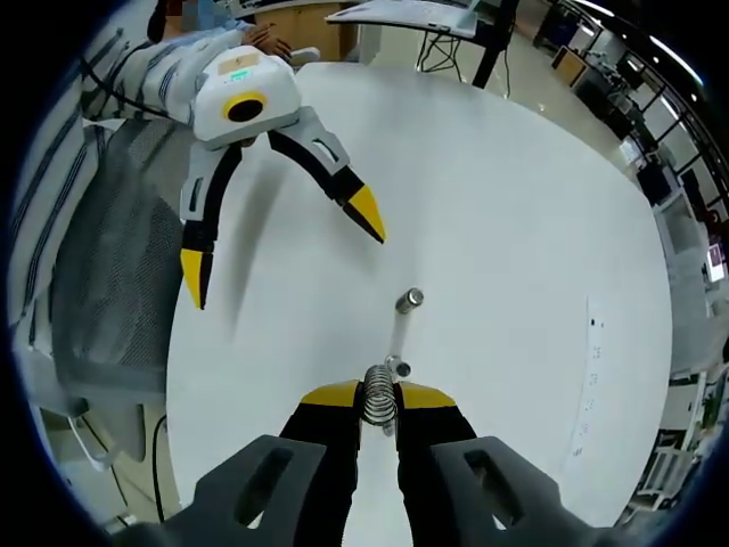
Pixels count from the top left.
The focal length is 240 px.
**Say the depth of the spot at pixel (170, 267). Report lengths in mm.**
243 mm

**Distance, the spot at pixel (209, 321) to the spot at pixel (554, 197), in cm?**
52.9 cm

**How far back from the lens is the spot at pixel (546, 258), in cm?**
27.4 cm

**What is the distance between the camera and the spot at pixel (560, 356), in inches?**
9.4 in

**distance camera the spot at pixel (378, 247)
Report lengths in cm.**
25.9 cm

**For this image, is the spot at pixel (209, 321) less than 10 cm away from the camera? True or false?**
false

